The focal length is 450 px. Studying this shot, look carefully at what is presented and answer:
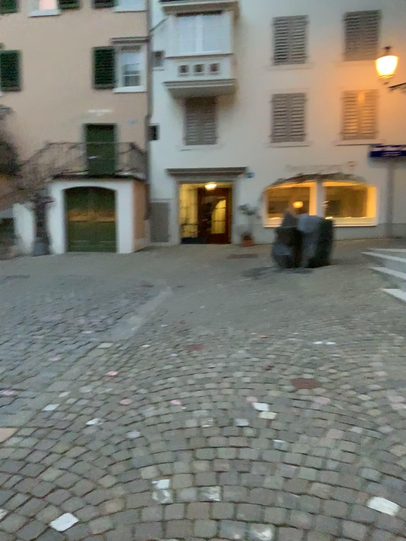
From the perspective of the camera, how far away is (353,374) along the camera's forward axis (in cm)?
330

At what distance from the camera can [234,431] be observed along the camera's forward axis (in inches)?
99.5

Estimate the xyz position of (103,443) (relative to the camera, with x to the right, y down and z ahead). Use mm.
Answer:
(-533, 969, 2426)

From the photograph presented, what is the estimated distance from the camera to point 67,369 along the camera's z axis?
3.60 metres

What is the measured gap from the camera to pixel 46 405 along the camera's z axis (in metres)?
2.93

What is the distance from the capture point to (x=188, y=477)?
211cm

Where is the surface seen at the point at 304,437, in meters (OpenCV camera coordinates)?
(0.56, 0.94, 2.44)

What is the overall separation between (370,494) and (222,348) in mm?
2157

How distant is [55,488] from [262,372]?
70.2 inches

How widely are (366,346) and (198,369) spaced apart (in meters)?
1.50

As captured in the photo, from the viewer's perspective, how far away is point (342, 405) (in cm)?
280

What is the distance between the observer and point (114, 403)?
293 cm

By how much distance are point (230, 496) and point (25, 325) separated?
361 centimetres

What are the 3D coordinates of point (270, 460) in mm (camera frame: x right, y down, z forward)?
(340, 975, 2230)

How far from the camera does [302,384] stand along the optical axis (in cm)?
315

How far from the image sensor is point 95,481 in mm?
2102

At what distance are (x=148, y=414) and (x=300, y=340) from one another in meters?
1.89
